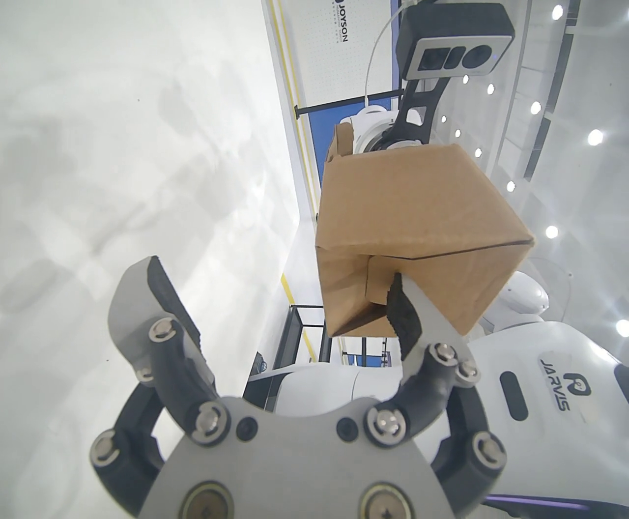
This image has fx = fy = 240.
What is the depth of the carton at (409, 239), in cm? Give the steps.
True size ≈ 8.2 cm
Edge pixels: (317, 227), (526, 255)
Size in pixels = √((526 - 317)² + (255 - 227)²) = 211 px
Depth = focal length · true size / size in pixels = 240 · 8.2 / 211 = 9.3 cm
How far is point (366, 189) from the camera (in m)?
0.114
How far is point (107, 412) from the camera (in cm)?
16.4
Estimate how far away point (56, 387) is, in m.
0.133
